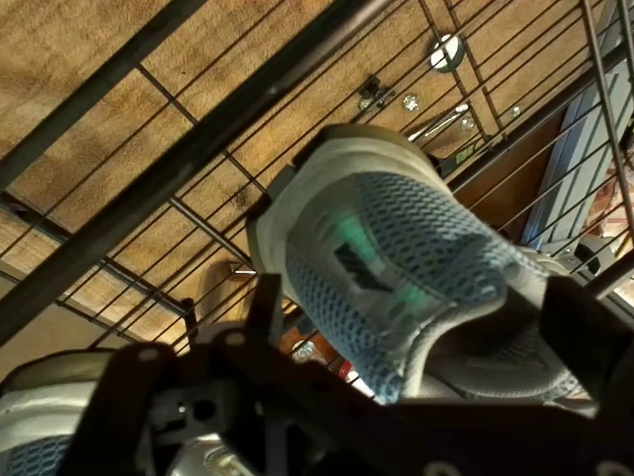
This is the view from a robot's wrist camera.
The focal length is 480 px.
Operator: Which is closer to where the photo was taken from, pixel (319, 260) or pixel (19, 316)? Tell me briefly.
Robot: Pixel (319, 260) is closest.
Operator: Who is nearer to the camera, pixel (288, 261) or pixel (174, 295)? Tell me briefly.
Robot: Looks like pixel (288, 261).
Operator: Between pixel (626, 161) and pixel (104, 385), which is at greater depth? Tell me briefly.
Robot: Pixel (626, 161) is the farther one.
